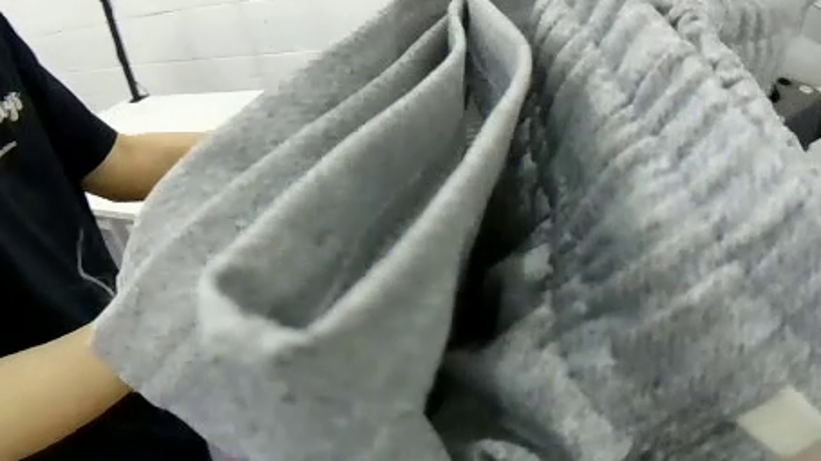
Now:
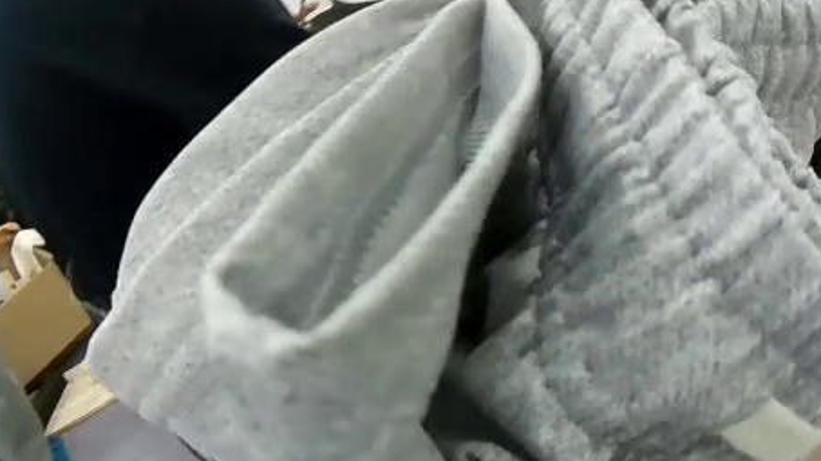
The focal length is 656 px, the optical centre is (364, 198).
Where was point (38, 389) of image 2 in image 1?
out of view
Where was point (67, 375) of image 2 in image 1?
out of view
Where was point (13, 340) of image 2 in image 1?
out of view
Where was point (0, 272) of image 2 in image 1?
out of view
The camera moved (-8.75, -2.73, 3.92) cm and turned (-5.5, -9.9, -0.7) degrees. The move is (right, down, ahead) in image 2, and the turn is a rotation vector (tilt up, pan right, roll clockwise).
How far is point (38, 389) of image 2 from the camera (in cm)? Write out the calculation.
In image 1: out of view, so can't triangulate
Depth by eye ~ 207.2 cm
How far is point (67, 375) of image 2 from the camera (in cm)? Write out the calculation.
In image 1: out of view, so can't triangulate
Depth by eye ~ 217.0 cm
